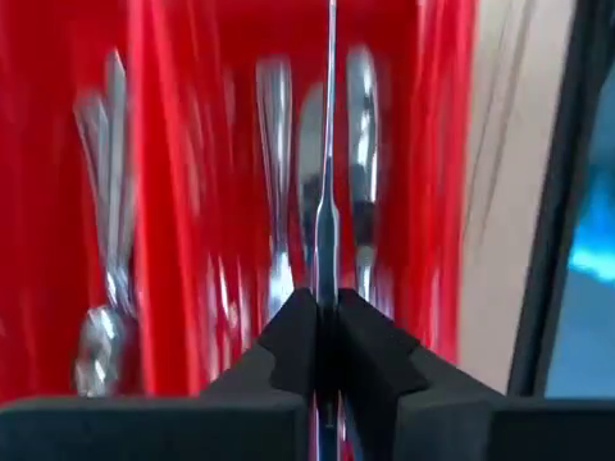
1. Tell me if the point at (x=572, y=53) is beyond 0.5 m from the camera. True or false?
False
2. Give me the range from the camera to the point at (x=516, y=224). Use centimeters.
23 cm
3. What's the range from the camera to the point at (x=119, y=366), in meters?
0.23 m
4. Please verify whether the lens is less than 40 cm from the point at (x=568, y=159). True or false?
True
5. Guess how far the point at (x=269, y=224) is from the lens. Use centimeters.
22 cm
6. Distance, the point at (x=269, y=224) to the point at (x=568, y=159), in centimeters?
16 cm
